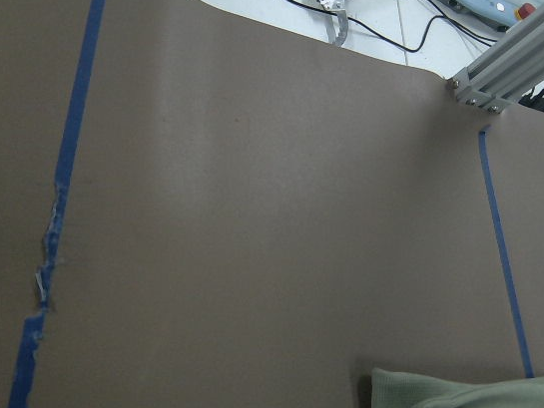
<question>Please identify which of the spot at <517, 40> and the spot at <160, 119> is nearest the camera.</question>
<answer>spot at <160, 119></answer>
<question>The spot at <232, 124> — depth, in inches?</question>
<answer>15.2</answer>
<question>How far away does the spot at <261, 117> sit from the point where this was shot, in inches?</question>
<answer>15.8</answer>
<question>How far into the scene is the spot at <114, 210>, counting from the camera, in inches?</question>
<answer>12.7</answer>
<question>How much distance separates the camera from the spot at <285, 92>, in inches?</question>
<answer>16.6</answer>
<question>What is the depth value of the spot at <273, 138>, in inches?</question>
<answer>15.6</answer>
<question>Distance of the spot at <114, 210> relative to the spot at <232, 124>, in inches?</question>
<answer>4.8</answer>
